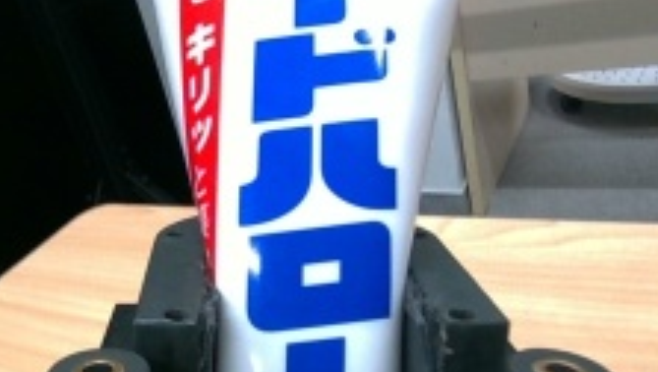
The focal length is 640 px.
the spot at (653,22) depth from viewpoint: 1.20 m
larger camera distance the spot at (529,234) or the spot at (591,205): the spot at (591,205)
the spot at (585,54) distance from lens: 1.27 m
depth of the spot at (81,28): 1.30 m
